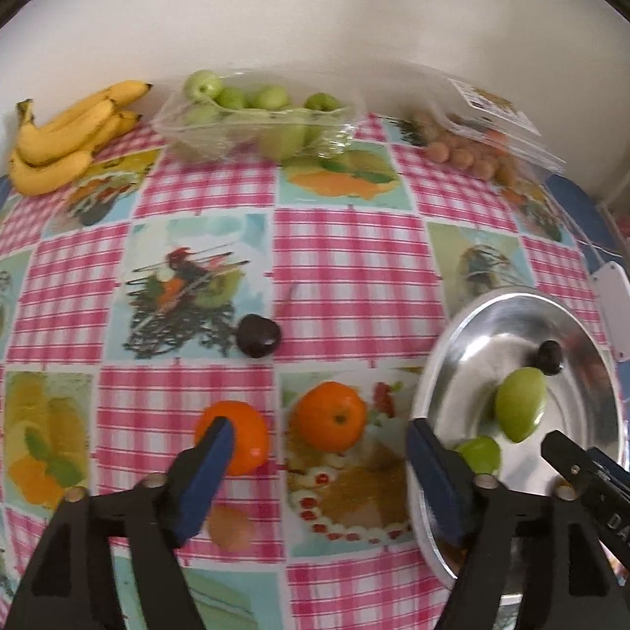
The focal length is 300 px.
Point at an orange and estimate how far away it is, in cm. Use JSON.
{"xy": [329, 416], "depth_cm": 14.8}
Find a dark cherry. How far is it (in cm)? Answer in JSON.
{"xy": [259, 335], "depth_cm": 16.8}
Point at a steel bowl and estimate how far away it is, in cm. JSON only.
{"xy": [496, 335], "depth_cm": 20.0}
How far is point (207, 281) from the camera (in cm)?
19.6
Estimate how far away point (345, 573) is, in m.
0.142
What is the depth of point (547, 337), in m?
0.204
